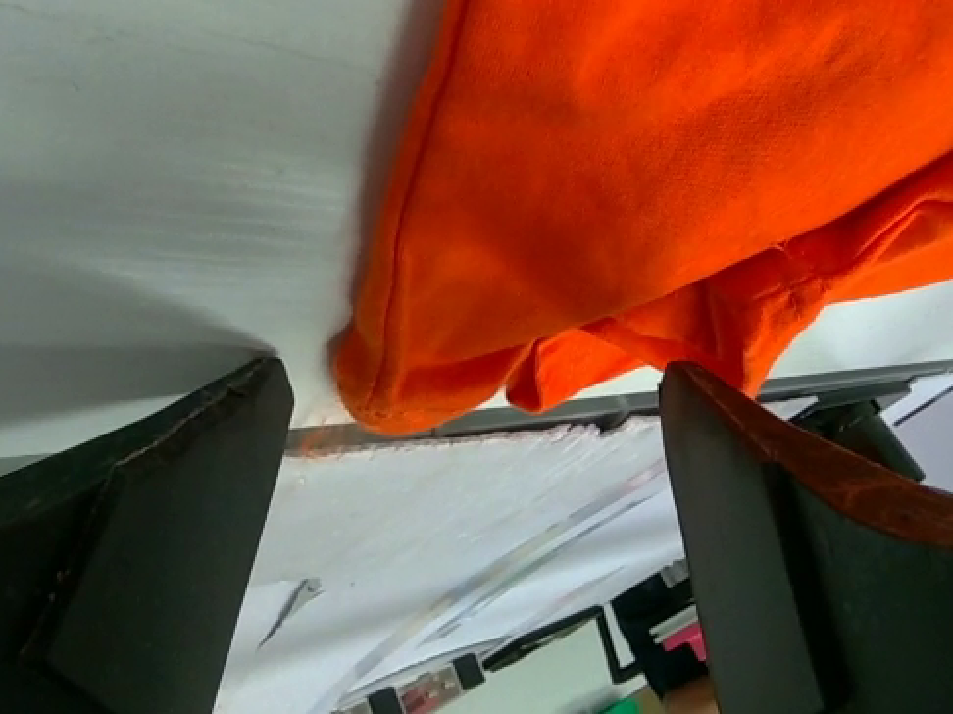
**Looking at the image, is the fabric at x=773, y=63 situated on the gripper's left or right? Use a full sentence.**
Compared with the jaws, the fabric at x=773, y=63 is off to the right.

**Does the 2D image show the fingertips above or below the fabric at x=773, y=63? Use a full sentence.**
In the 2D image, the fingertips are below the fabric at x=773, y=63.

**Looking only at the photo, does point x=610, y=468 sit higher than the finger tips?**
No.

